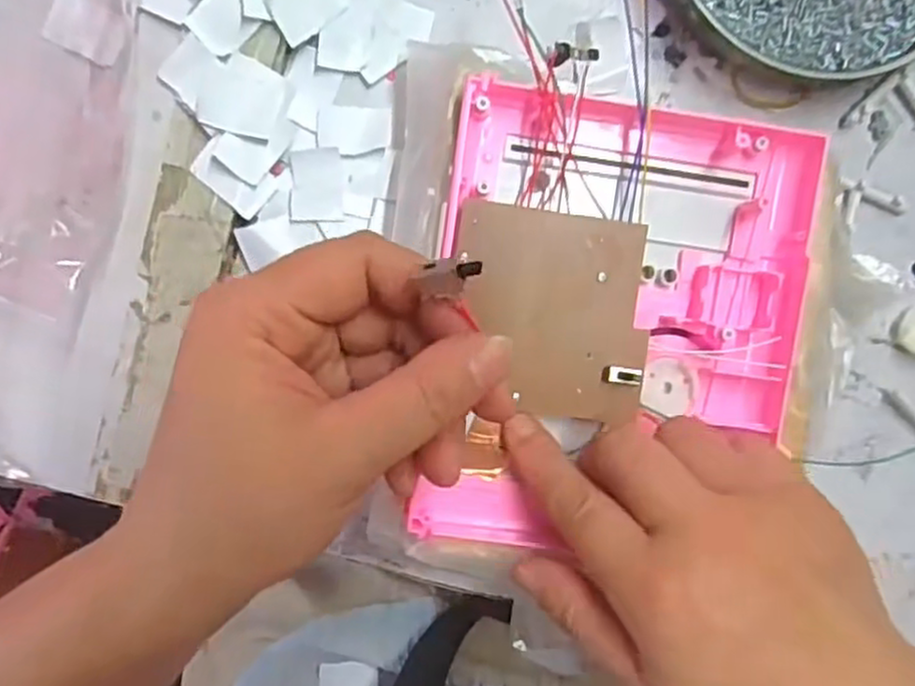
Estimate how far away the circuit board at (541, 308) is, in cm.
26.8
